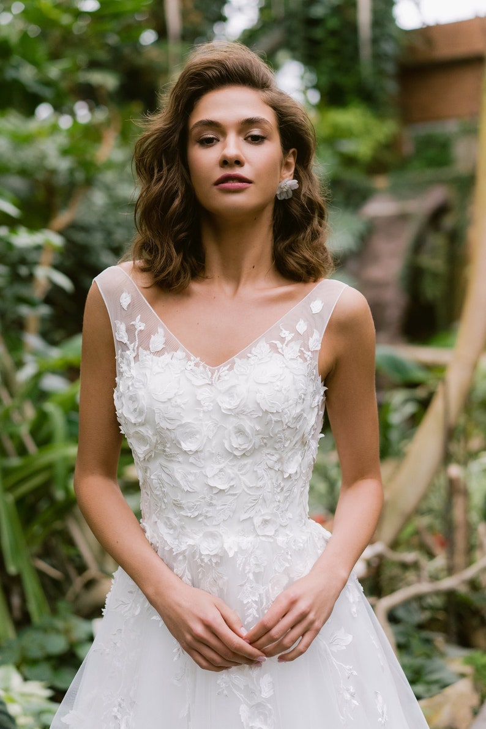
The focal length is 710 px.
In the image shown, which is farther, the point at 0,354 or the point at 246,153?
the point at 0,354

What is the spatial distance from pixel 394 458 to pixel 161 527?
3772 millimetres

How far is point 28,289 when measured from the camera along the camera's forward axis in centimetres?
471

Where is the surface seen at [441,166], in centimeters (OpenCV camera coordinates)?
(357, -357, 1288)

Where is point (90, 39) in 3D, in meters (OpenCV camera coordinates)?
(-1.50, -3.21, 7.06)

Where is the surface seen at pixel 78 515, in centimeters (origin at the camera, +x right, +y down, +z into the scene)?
(-79, 72, 342)

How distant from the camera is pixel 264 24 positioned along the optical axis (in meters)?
11.0

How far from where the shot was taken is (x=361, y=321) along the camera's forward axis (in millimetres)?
1649

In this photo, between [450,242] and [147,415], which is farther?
[450,242]

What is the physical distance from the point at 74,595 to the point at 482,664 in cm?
183

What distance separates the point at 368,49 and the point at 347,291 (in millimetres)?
3289

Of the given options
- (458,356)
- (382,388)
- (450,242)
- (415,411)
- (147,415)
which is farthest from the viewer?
(450,242)

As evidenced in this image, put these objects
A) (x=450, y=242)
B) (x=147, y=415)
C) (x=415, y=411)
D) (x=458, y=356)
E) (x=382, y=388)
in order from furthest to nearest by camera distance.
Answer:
(x=450, y=242)
(x=382, y=388)
(x=415, y=411)
(x=458, y=356)
(x=147, y=415)

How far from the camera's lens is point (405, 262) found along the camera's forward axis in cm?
1036

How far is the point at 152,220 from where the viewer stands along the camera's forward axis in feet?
5.73

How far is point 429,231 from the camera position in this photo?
35.8 ft

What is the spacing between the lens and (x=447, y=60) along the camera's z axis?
12.7 meters

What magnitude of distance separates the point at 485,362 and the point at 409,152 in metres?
7.25

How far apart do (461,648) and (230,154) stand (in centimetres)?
293

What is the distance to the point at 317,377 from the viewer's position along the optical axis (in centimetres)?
162

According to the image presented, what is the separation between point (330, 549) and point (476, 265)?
2.16 m

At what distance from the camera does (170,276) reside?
1.64 metres

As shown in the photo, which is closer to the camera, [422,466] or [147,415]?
[147,415]
